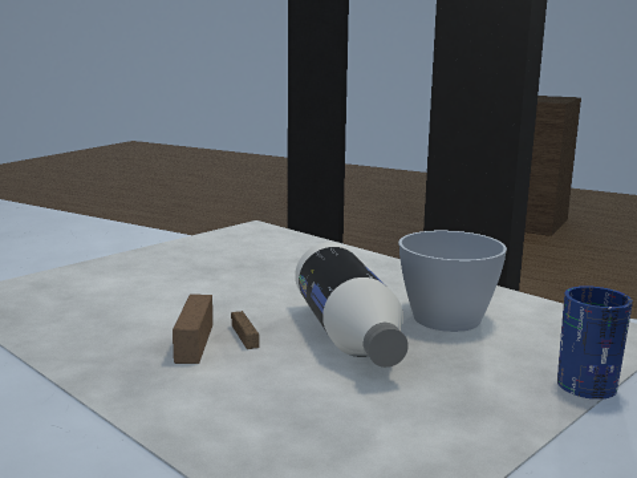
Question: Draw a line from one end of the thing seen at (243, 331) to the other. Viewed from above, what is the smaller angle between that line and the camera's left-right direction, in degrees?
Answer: 70 degrees

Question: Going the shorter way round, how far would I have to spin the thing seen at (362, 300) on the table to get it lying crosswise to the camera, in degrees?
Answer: 75 degrees

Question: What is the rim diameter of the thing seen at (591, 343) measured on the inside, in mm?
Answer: 39 millimeters

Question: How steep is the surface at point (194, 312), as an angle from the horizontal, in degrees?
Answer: 0 degrees

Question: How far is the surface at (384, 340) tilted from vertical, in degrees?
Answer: 1 degree

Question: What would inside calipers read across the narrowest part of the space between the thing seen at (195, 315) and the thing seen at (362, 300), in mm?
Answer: 81 millimeters

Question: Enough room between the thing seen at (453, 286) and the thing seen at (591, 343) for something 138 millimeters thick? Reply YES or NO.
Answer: NO

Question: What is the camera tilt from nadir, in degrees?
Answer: 74 degrees

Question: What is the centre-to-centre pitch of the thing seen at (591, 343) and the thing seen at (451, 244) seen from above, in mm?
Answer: 148 millimeters

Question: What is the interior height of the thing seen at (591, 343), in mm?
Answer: 66 millimeters

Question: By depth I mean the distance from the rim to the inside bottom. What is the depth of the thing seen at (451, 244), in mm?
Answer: 64 millimeters

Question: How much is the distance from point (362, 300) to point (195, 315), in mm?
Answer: 137 millimeters

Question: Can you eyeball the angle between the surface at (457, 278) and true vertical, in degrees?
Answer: 10 degrees

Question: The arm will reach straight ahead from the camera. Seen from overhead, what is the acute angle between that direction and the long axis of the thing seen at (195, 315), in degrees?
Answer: 0 degrees

